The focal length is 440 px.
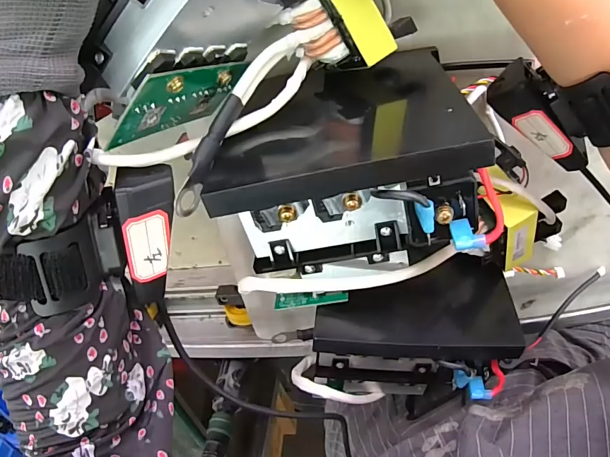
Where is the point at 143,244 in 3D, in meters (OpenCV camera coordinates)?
(-0.079, 0.008, 0.202)

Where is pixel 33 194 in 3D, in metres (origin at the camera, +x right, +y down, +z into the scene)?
(-0.106, -0.013, 0.145)

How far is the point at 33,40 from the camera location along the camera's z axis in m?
0.13

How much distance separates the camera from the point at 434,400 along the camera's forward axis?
0.36m

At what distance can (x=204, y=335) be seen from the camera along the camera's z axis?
19.43 inches

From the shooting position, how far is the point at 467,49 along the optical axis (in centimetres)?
27.3

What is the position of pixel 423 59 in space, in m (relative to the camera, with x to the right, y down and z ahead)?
(0.080, -0.116, 0.274)

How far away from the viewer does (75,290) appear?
0.566 feet

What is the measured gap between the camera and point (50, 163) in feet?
0.48

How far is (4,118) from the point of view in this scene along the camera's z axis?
5.06 inches

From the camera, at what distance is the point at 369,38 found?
0.23 m

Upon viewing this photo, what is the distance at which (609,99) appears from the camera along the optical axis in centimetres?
15.2
